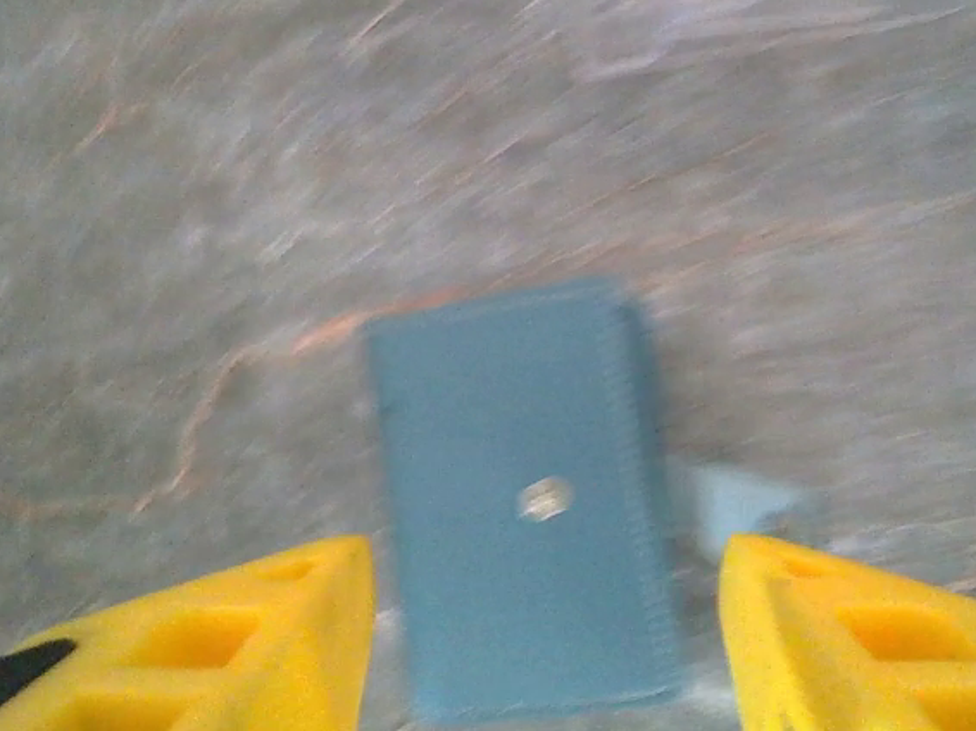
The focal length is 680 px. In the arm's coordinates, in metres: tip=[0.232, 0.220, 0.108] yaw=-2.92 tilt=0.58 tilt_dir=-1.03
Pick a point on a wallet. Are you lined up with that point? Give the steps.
Wallet: pixel (521, 399)
Where the gripper would land: (606, 482)
Error right in the picture ≈ -0.021 m
Error up in the picture ≈ 0.020 m
Picture right, in the arm's axes = (cos(yaw), sin(yaw)) = (cos(-2.92), sin(-2.92)) = (-0.976, -0.220)
Picture up, in the arm's axes = (-sin(yaw), cos(yaw)) = (0.220, -0.976)
Move = error right × picture right + error up × picture up = -0.021 × (-0.976, -0.220) + 0.020 × (0.220, -0.976) = (0.025, -0.015) m
New position = tip + move = (0.232, 0.220) + (0.025, -0.015) = (0.257, 0.205) m
Distance to move = √(0.025² + (-0.015)²) = 0.029 m
Lined up (within 0.02 m)? 0.029 ≥ 0.02, so no
